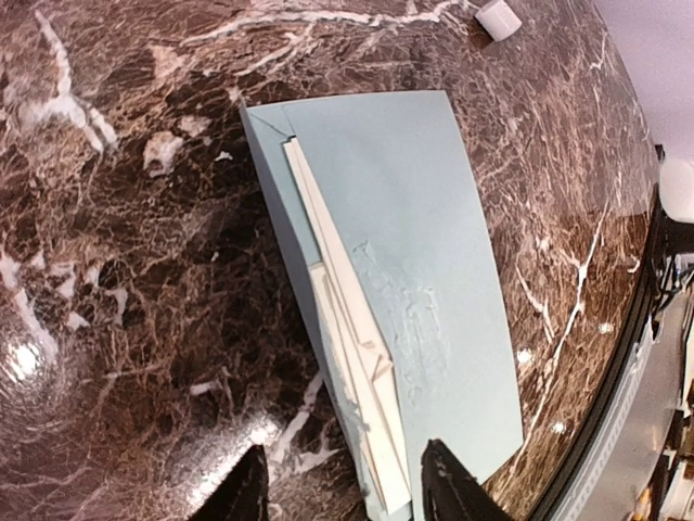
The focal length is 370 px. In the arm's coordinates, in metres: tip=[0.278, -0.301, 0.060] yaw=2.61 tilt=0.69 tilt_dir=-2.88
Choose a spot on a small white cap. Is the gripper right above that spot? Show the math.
Small white cap: at (497, 18)
Spot straight below the gripper: (285, 412)
Error right in the image ≈ 0.133 m
Error up in the image ≈ 0.213 m
Image right, in the arm's axes = (cos(yaw), sin(yaw)) = (cos(2.61), sin(2.61)) = (-0.862, 0.507)
Image up, in the arm's axes = (-sin(yaw), cos(yaw)) = (-0.507, -0.862)
Move = error right · image right + error up · image up = 0.133 · (-0.862, 0.507) + 0.213 · (-0.507, -0.862) = (-0.223, -0.116) m
Goal = tip + move = (0.278, -0.301) + (-0.223, -0.116) = (0.055, -0.417) m
Length of the move = √((-0.223)² + (-0.116)²) = 0.251 m
Lined up (within 0.02 m)? 0.251 ≥ 0.02, so no
